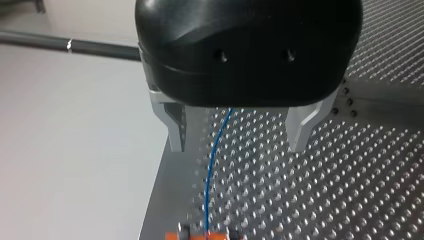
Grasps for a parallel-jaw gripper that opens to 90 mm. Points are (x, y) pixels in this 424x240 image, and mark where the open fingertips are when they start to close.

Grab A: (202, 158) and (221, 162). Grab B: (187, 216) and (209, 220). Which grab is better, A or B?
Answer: A

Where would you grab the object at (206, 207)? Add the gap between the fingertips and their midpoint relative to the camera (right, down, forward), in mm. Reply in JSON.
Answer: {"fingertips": [[201, 164], [220, 168]], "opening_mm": 25, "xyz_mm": [-6, 49, 396]}

